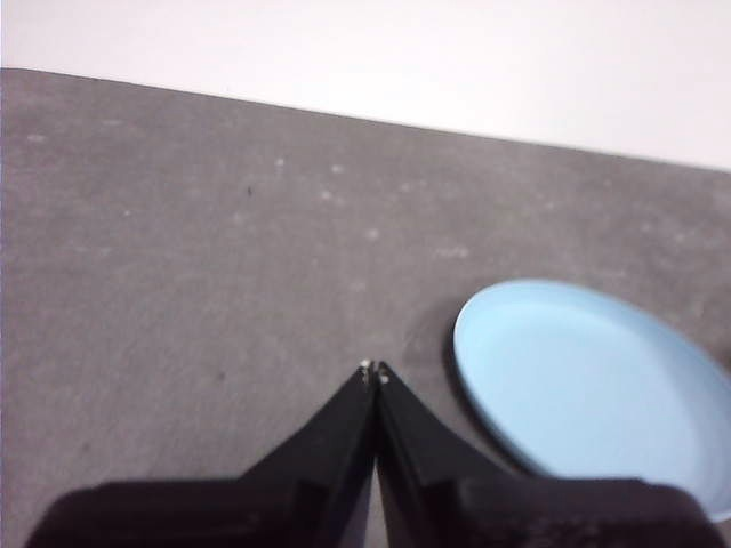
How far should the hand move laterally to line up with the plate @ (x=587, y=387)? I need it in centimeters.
Close to 14.8 centimeters to the right.
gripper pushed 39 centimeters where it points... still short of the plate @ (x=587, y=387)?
No
